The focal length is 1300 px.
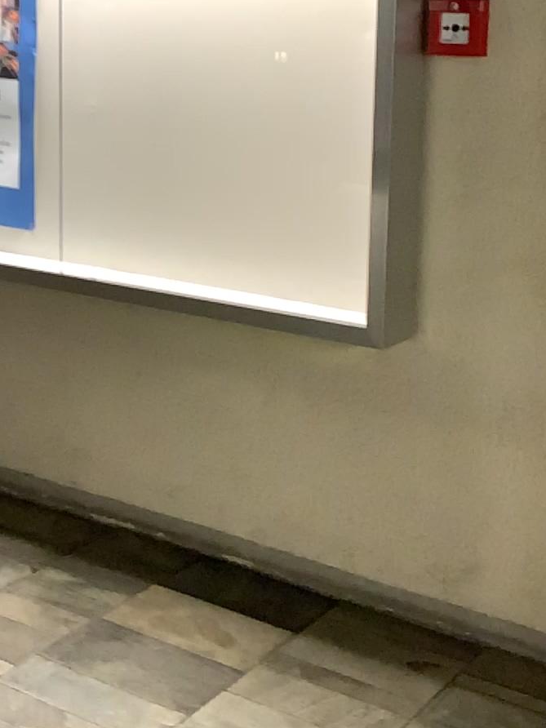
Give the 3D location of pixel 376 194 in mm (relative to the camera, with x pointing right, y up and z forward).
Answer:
(251, 410, 3137)

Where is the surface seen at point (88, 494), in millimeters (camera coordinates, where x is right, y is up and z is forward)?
(-552, -386, 3959)

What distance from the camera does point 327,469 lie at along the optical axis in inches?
137

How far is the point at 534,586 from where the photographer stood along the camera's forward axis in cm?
324

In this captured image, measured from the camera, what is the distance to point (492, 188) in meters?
3.04

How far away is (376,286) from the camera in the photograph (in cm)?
320

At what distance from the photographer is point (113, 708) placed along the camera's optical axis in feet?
9.79

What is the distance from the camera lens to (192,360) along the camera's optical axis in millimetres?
3656

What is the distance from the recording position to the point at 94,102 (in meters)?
3.61

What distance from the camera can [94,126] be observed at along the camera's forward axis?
11.9 feet

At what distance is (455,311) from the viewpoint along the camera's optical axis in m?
3.18

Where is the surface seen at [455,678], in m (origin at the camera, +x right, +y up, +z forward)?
(0.42, -0.72, 3.15)
